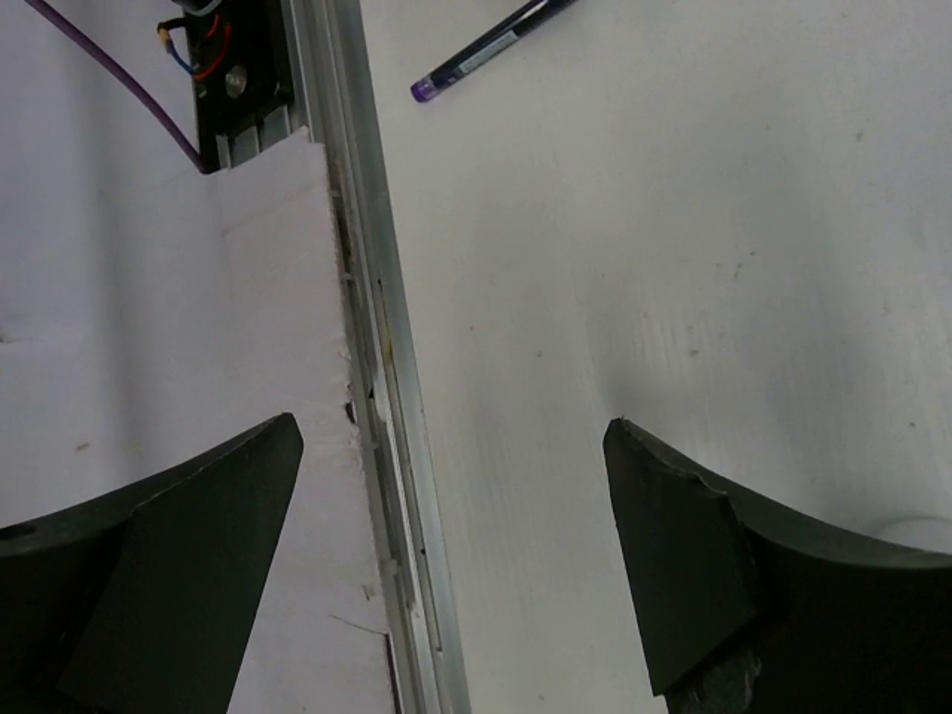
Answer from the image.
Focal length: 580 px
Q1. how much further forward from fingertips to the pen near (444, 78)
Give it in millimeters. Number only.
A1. 198

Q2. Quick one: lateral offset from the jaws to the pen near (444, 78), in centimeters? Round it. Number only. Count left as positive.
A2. +1

